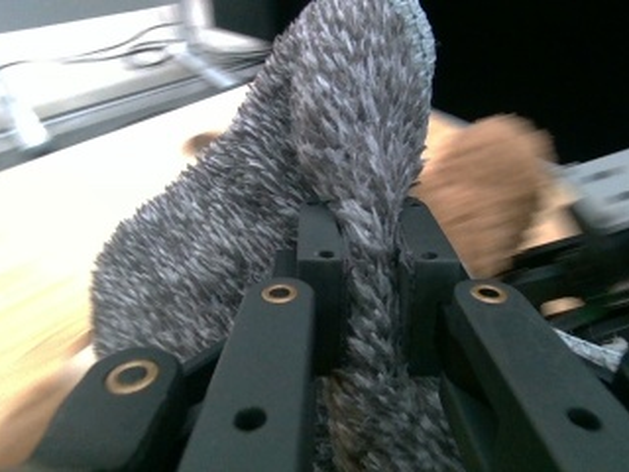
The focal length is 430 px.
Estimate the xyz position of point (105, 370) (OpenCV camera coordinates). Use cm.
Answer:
(-3.0, 1.9, 6.3)

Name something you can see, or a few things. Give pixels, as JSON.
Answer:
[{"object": "bear", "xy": [486, 185]}]

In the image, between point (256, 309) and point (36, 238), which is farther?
point (36, 238)

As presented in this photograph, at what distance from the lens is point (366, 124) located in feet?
0.332

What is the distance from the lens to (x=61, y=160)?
0.433m

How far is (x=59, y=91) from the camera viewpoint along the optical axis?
1.793m

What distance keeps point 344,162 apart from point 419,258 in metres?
0.031

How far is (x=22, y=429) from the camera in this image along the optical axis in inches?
9.96

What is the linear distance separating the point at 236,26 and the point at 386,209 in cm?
208.6

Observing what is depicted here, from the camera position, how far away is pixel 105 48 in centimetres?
202.4

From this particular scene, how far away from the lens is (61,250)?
1.153 feet

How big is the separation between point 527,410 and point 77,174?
1.490 ft

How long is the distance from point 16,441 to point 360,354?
0.257 metres

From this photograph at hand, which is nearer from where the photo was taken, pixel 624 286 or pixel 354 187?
pixel 354 187

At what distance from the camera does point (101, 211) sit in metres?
0.384

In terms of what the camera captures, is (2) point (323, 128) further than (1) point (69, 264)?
No

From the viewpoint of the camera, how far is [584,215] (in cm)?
21.0

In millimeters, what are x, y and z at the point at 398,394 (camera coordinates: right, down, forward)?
(17, 33, 87)
